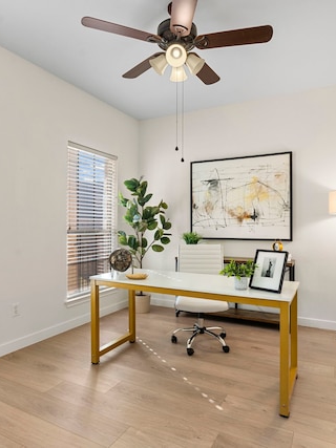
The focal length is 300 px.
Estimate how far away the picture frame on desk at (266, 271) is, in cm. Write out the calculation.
Edge pixels: (272, 250), (264, 291)
Real span ≈ 29.5 cm
Apparent span = √((272 − 264)² + (291 − 250)²) = 42 px
Depth = focal length × real span / apparent span = 300 × 29.5 / 42 = 210.7 cm
